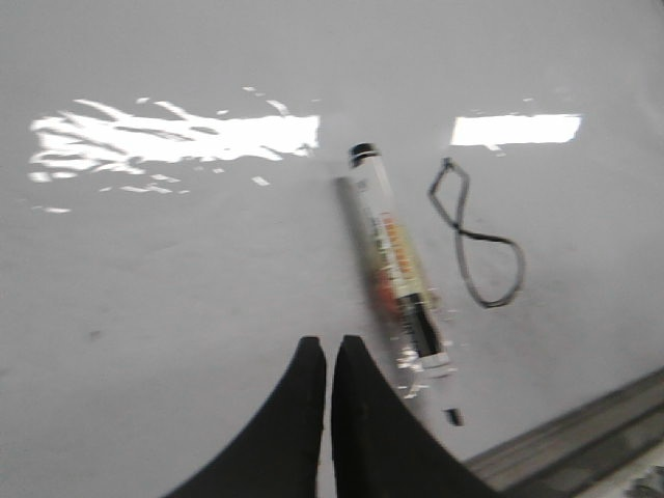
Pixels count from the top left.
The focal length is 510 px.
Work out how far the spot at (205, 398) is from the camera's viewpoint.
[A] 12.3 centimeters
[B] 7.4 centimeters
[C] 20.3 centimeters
[C] 20.3 centimeters
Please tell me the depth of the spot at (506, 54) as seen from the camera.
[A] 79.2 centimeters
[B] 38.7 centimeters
[B] 38.7 centimeters
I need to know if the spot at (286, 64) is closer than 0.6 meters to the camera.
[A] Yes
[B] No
[A] Yes
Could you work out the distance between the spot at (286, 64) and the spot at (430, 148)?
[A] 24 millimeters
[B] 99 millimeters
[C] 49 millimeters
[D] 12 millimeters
[B] 99 millimeters
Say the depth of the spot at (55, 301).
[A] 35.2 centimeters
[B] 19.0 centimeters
[B] 19.0 centimeters
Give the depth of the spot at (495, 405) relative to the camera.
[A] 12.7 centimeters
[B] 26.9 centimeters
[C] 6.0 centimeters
[B] 26.9 centimeters
